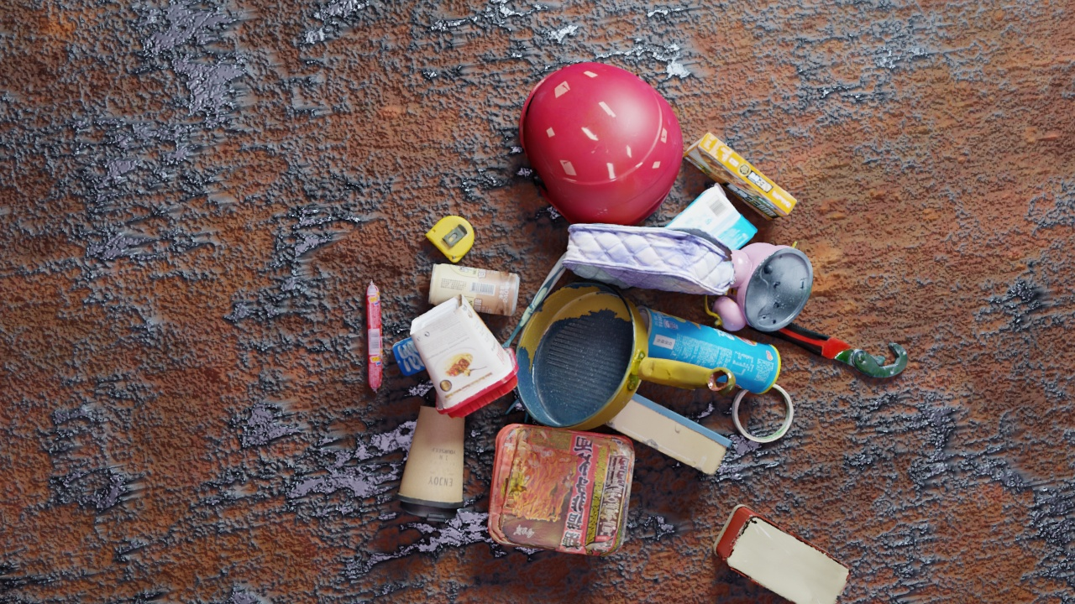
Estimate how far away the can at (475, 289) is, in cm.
103.7
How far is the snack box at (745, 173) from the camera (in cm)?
105.3
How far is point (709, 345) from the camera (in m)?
0.99
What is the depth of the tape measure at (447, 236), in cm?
104.8
